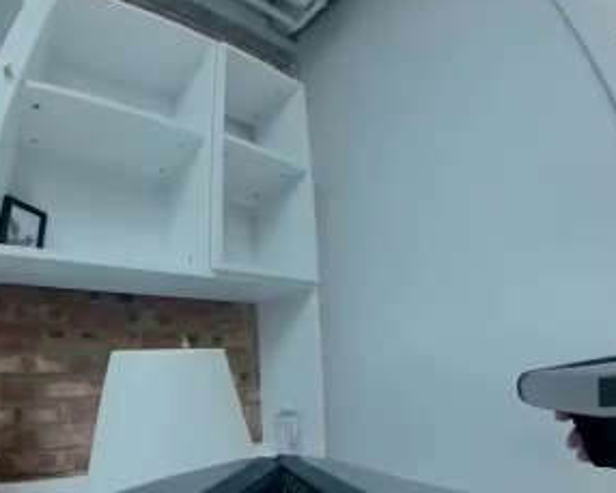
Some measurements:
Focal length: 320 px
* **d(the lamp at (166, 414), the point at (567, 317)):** 81 cm.
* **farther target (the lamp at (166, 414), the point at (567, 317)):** The point at (567, 317).
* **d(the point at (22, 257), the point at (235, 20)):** 143 cm.
